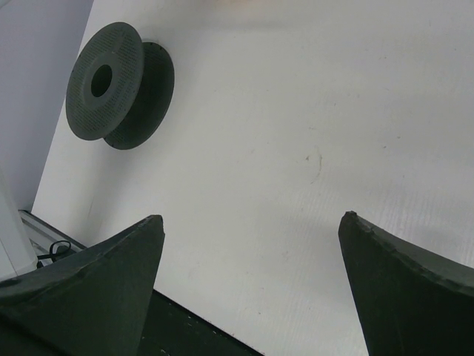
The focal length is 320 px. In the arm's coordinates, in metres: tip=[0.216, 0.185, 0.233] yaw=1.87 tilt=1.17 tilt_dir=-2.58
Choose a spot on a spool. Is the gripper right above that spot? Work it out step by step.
Spool: pixel (121, 84)
Spot straight below the gripper: (356, 230)
Offset right in the image ≈ -0.319 m
Offset up in the image ≈ 0.223 m
Image right, in the arm's axes = (cos(yaw), sin(yaw)) = (cos(1.87), sin(1.87)) = (-0.295, 0.956)
Image up, in the arm's axes = (-sin(yaw), cos(yaw)) = (-0.956, -0.295)
Move = offset right · image right + offset up · image up = -0.319 · (-0.295, 0.956) + 0.223 · (-0.956, -0.295) = (-0.119, -0.371) m
Target = tip + move = (0.216, 0.185) + (-0.119, -0.371) = (0.097, -0.186) m
Length of the move = √((-0.119)² + (-0.371)²) = 0.390 m
Lined up (within 0.02 m)? 0.390 ≥ 0.02, so no
